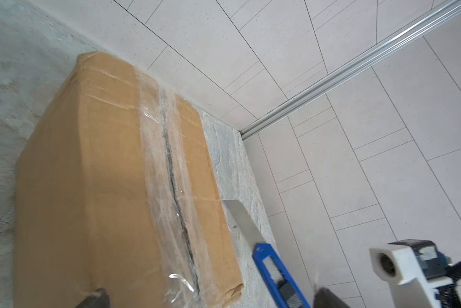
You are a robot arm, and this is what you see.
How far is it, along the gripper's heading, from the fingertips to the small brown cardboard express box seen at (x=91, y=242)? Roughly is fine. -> 1 inch.
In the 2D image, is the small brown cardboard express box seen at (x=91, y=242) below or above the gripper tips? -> The small brown cardboard express box seen at (x=91, y=242) appears above the gripper tips in the 2D image.
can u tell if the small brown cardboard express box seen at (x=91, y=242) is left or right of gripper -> Left.
